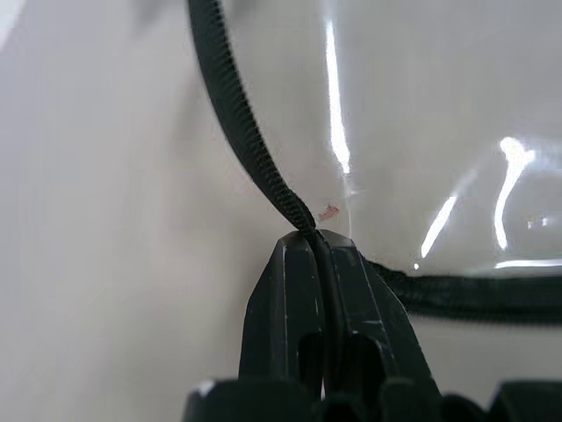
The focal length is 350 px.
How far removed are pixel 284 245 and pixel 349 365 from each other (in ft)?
0.092

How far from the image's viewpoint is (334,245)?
3.12 inches

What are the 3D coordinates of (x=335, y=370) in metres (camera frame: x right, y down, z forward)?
(0.010, 0.029, 0.064)

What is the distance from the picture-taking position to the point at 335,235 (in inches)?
3.44

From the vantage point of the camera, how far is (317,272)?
7.1 cm

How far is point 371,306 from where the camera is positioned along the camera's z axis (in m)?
0.066

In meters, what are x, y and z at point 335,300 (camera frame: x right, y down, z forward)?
(0.010, 0.017, 0.066)

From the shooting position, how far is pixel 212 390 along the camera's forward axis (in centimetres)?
4.9

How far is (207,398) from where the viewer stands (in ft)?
0.158

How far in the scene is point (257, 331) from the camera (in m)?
0.062

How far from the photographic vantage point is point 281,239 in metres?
0.083

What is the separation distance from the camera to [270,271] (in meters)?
0.073

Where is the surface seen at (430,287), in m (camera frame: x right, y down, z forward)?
(0.039, 0.019, 0.089)
